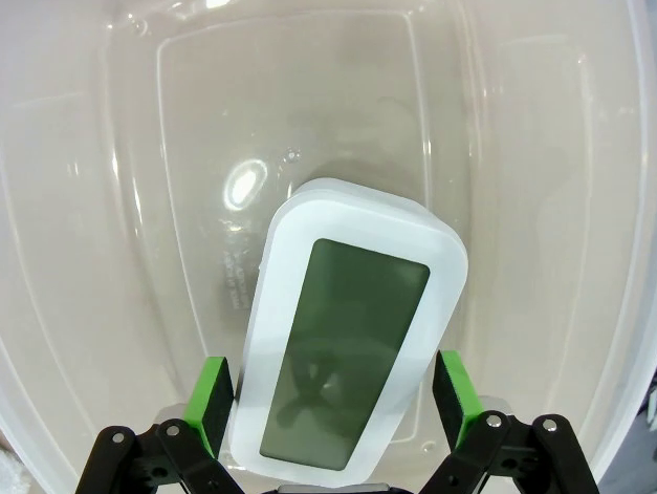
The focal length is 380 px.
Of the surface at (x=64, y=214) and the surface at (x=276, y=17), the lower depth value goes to the surface at (x=276, y=17).
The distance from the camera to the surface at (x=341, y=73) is 0.15 metres.
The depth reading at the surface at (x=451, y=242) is 0.12 metres.
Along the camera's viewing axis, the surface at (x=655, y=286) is 0.07 metres out.
